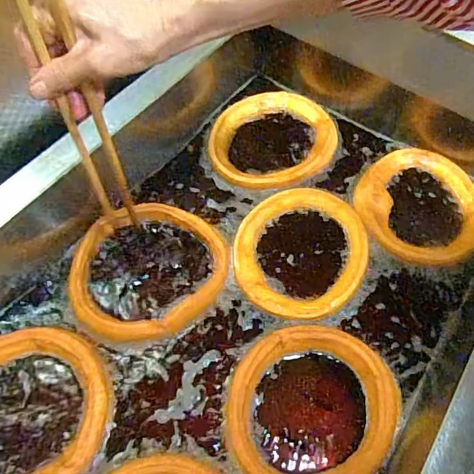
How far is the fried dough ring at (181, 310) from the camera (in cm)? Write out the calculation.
Edge pixels: (69, 273), (228, 273)
Actual size ~ 20.1 cm
Size in the image = 228 - 69 = 159 px
Focal length ~ 450 px
Depth = focal length * actual size / size in the image = 450 * 20.1 / 159 = 56.9 cm
